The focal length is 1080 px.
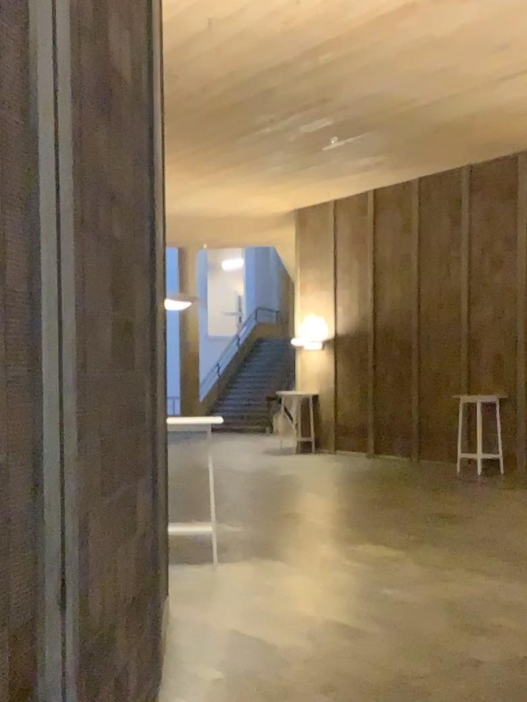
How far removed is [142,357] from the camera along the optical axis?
4.78 meters

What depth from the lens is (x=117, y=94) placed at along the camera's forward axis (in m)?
4.66

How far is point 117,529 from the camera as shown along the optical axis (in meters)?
4.57

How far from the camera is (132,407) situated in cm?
470

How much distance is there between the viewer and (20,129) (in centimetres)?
326

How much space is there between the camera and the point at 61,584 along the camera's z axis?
136 inches

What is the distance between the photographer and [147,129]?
4.85 m
